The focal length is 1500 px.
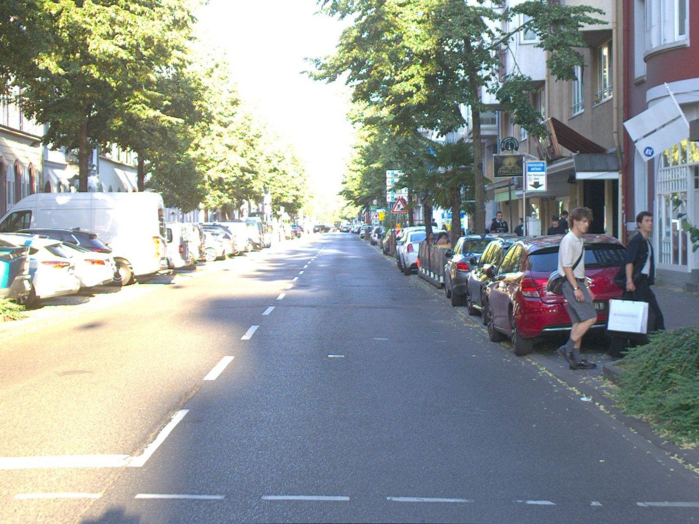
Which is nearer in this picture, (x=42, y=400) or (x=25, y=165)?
(x=42, y=400)

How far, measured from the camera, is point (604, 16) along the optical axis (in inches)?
1429

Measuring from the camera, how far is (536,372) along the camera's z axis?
55.4 feet

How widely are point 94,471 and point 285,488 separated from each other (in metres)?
1.27

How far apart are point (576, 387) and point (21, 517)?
27.3 ft

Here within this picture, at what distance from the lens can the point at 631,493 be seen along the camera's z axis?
9042 mm

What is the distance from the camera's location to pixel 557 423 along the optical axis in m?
12.4

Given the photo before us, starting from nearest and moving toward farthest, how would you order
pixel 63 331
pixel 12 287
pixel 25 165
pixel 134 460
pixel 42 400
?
1. pixel 134 460
2. pixel 42 400
3. pixel 63 331
4. pixel 12 287
5. pixel 25 165

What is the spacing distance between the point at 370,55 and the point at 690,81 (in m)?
7.53

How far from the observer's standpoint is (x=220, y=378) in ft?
50.6

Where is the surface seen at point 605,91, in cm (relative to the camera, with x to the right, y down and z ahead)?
(735, -487, 4298)

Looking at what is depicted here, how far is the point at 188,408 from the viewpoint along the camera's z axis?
12988 millimetres

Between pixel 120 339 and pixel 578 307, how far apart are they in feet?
26.4

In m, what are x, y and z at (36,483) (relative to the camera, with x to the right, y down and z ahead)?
(-1.87, 1.32, 8.96)

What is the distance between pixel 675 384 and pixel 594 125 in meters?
32.9

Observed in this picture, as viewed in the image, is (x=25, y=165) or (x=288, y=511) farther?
(x=25, y=165)

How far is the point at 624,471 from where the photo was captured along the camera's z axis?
9954 millimetres

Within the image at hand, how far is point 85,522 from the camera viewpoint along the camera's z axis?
26.0 ft

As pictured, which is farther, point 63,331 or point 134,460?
point 63,331

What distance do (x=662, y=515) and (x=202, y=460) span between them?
3156 mm

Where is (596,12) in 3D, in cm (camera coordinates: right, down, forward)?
(600, -603, 3634)

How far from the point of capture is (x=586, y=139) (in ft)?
140

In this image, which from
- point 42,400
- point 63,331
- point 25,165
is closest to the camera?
point 42,400
